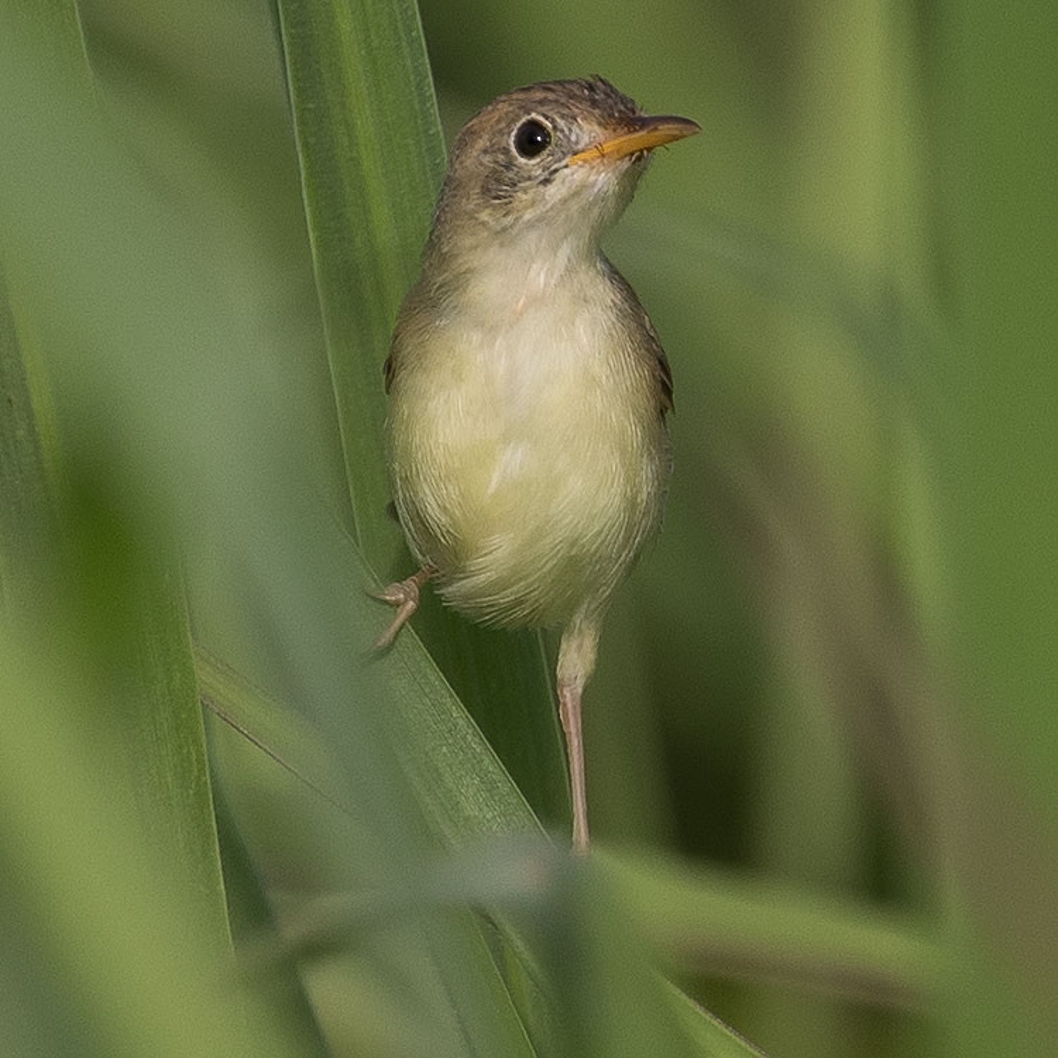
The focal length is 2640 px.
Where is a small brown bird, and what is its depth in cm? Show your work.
Position in the image: (531, 382)
Opposite edges: (542, 83), (576, 845)
Size in the image = √((576 − 542)² + (845 − 83)²) = 763 px
Actual size ≈ 8.2 cm
Distance = focal length × actual size ÷ size in the image = 2640 × 8.2 ÷ 763 = 28.4 cm
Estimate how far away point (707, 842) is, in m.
0.346
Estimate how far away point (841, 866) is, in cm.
33.3
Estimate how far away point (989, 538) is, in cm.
15.6
